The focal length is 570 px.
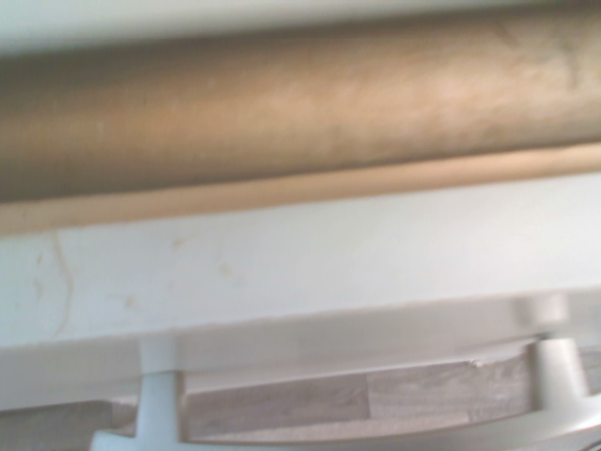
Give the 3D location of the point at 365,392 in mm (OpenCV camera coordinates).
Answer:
(105, 281, 935)

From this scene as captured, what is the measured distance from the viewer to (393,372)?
3.093 feet

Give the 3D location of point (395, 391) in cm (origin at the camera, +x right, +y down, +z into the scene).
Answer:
(15.4, 27.9, 93.5)

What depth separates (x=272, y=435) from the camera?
0.912 m

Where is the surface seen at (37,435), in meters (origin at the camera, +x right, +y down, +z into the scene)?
(-0.419, 0.341, 0.909)

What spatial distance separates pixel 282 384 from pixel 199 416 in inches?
5.52

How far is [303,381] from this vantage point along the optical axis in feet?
3.075

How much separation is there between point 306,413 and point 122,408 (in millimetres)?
295

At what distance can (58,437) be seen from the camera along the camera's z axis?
90.8cm

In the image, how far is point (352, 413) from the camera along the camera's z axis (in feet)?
3.030

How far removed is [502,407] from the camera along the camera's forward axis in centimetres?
92.7

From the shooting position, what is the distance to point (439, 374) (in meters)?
0.944

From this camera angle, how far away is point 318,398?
0.931m

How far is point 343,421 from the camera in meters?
0.920
